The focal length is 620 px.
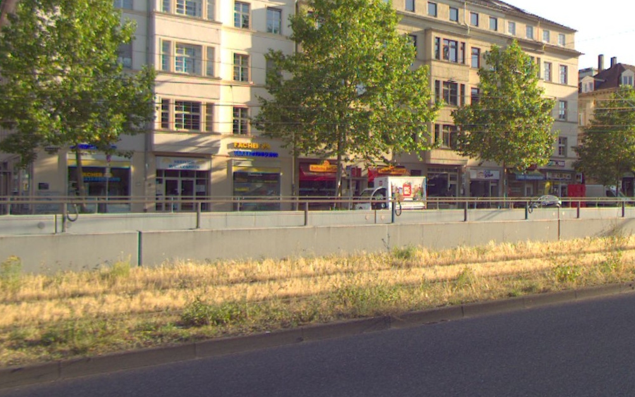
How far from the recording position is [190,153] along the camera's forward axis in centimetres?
4043

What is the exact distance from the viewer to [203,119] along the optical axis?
41.1 m

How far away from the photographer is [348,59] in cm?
3445

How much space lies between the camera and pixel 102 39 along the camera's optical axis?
34510 mm

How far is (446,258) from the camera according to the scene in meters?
11.3

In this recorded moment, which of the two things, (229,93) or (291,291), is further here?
(229,93)

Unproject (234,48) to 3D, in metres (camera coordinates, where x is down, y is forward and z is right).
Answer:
(-9.50, 41.88, -5.36)

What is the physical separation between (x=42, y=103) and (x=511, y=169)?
1457 inches

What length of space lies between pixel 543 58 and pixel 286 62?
31.6 metres

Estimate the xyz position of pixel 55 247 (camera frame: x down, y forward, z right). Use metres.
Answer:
(0.66, 9.36, -3.68)

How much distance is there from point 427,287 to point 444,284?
29 cm

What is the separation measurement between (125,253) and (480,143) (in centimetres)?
3653

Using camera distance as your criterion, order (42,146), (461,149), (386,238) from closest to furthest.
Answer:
(386,238) < (42,146) < (461,149)

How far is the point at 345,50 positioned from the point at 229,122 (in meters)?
10.5

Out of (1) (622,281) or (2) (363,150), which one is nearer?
(1) (622,281)

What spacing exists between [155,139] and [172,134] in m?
1.10

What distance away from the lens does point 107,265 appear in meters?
8.96

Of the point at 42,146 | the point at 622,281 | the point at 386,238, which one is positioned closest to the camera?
the point at 622,281

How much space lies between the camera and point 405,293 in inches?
276

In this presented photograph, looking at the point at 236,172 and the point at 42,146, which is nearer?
the point at 42,146

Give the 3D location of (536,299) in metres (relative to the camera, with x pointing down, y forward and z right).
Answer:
(1.19, 7.35, 2.66)

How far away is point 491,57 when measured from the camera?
4495 centimetres

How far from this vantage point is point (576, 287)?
7886 millimetres
